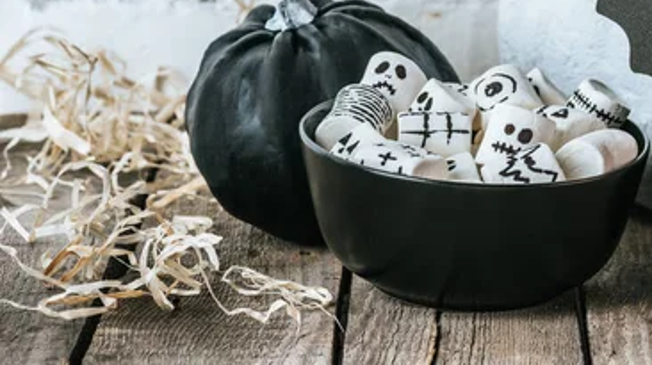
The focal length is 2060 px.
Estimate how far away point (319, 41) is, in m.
0.937
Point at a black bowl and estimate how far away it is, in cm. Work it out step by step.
Pixel: (469, 230)
Edge pixels: (316, 216), (619, 241)
Apparent size = sqrt((619 - 316)^2 + (241 - 216)^2) = 304 px
Real size: about 12.2 cm
Depth = focal length * real size / apparent size = 2060 * 12.2 / 304 = 82.7 cm
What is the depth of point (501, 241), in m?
0.821
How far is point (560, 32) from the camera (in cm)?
95.8
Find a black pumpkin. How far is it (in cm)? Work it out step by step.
Pixel: (282, 95)
Edge pixels: (214, 194), (357, 2)
Apparent size = sqrt((357 - 214)^2 + (194 - 2)^2) = 239 px
Real size: about 10.8 cm
Depth = focal length * real size / apparent size = 2060 * 10.8 / 239 = 93.1 cm
